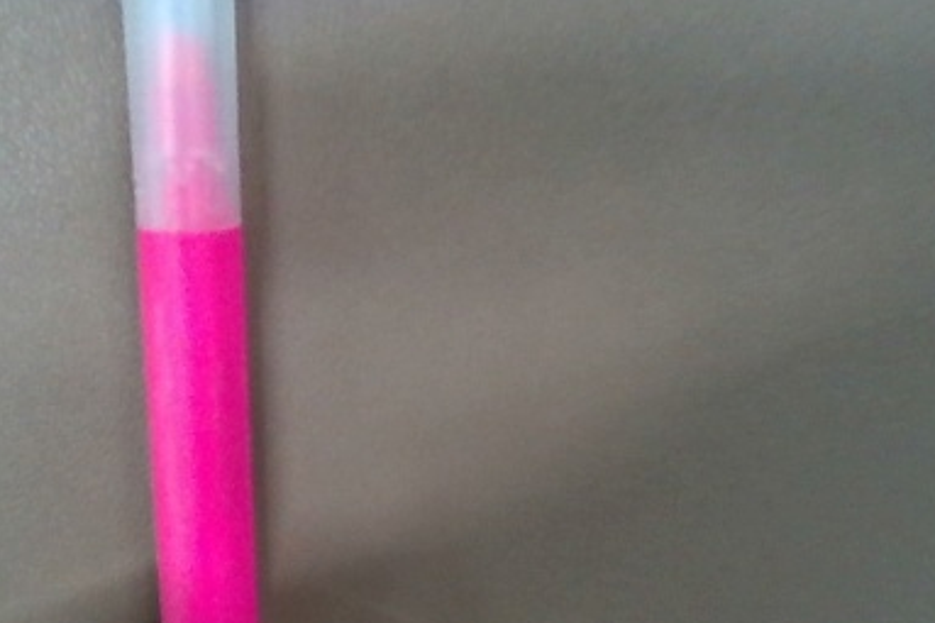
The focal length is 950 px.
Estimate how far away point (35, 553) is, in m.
0.154
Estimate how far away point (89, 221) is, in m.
0.140
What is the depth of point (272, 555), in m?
0.155
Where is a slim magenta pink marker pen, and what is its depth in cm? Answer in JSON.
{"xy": [176, 6], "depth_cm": 12.6}
